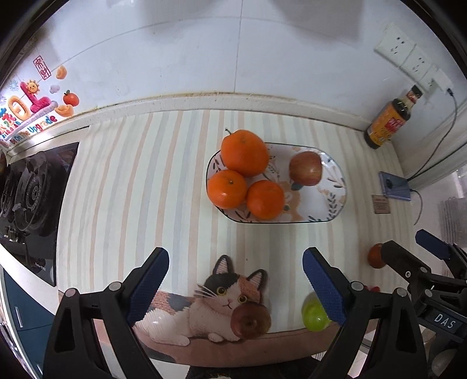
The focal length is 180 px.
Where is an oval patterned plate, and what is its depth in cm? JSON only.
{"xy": [330, 201], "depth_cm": 32.8}
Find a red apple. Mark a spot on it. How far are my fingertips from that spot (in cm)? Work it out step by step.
Where the fingertips would meet: at (234, 244), depth ≈ 13.1 cm
Red apple: at (306, 168), depth ≈ 29.1 cm
Forward = object depth - fingertip depth = 29.1 - 13.1 = 16.0 cm
Right of the fingertips ≈ 12.3 cm
Down from the fingertips ≈ -8.6 cm
Straight-line distance = √(forward² + right² + down²) = √(16.0² + 12.3² + (-8.6)²) = 21.9 cm
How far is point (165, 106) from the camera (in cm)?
37.2
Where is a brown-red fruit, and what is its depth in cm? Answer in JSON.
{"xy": [250, 320], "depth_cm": 21.8}
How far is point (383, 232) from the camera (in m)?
0.326
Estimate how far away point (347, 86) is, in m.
0.296
